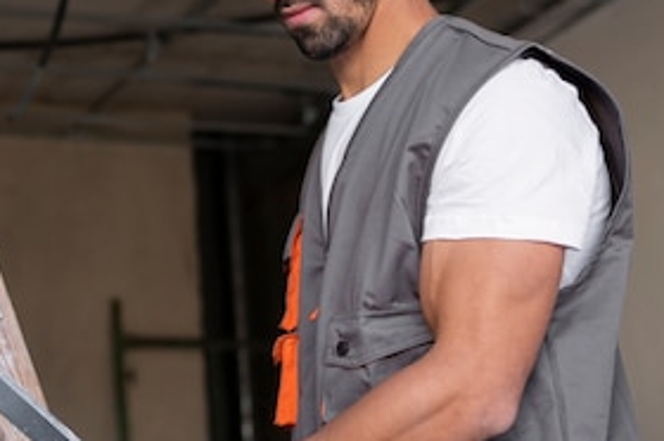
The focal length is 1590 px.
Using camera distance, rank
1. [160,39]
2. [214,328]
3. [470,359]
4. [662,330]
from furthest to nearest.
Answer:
1. [214,328]
2. [160,39]
3. [662,330]
4. [470,359]

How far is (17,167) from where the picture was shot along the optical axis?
22.4ft

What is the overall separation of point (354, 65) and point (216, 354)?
540cm

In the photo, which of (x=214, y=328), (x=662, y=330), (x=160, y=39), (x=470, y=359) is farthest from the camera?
(x=214, y=328)

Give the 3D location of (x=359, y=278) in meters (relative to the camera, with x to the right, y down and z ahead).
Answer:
(0.03, 0.06, 1.61)

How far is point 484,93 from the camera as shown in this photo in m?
1.57

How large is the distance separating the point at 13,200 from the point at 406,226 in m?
5.38

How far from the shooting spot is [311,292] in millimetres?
1719

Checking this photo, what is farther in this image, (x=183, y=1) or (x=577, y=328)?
(x=183, y=1)

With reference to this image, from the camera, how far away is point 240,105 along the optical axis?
690 cm

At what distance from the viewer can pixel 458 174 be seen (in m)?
1.53

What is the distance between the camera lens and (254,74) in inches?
255

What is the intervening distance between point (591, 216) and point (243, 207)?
5.93 meters

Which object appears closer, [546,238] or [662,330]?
[546,238]

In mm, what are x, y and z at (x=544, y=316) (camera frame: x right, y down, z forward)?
(197, 89, 1508)

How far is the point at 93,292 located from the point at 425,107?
538 cm

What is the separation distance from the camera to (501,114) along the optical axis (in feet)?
5.09

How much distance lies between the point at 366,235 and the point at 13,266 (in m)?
5.26

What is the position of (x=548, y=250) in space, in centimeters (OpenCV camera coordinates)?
(20, 3, 150)

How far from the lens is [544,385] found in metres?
1.57

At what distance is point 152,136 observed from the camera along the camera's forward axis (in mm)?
7049

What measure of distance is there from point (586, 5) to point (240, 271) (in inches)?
93.4

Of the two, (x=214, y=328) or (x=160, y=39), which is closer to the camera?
(x=160, y=39)
